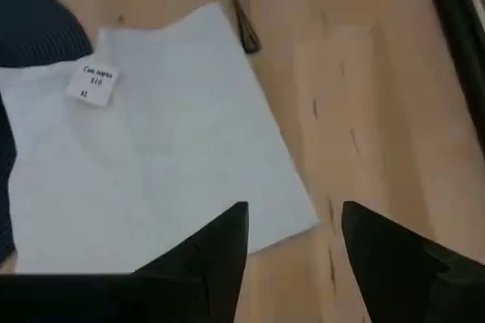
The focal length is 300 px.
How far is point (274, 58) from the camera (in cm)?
28.0
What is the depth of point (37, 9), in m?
0.33
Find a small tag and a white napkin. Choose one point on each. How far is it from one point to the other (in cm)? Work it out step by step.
Small tag: pixel (90, 87), depth: about 28.3 cm
White napkin: pixel (136, 167), depth: about 25.2 cm
Difference in the image plane: about 9.7 cm
Depth difference = 28.3 - 25.2 = 3.1 cm
Straight-line distance = sqrt(difference in the image plane^2 + depth difference^2) = sqrt(9.7^2 + 3.1^2) = 10.2 cm
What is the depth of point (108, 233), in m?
0.23
